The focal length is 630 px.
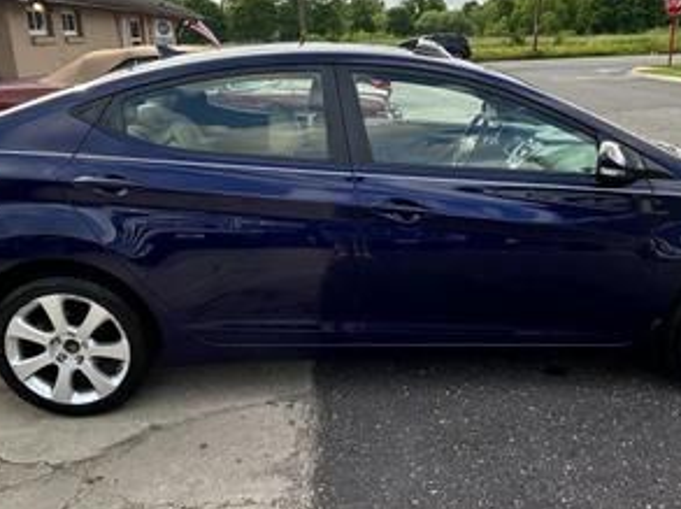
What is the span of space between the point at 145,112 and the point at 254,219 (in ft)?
2.29

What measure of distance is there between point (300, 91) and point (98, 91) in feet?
2.91

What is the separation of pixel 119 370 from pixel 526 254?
1.89 metres

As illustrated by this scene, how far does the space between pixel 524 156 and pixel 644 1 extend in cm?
8823

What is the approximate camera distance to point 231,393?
3.11 meters

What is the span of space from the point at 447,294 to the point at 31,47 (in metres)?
13.9

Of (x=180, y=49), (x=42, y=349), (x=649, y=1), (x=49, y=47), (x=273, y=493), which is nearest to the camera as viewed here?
(x=273, y=493)

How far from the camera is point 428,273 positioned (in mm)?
2762

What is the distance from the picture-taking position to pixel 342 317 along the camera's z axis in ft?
9.44

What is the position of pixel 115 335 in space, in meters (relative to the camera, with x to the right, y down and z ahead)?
(-1.00, 0.36, 2.90)

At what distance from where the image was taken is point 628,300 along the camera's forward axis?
2.81 m

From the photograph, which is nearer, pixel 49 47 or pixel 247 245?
pixel 247 245

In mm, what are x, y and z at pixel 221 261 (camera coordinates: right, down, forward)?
(-504, 26, 2766)

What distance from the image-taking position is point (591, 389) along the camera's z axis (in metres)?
2.97

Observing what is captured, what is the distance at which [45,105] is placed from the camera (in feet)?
9.37

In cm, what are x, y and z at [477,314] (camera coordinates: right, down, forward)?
(63, 27, 286)

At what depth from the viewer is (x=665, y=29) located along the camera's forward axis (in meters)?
69.3

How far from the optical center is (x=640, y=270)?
9.06ft

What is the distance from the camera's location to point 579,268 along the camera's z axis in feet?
9.05

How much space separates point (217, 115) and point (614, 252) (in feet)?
6.14

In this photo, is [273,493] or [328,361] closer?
[273,493]

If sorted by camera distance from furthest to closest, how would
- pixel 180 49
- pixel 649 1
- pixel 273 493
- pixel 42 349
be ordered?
pixel 649 1, pixel 180 49, pixel 42 349, pixel 273 493
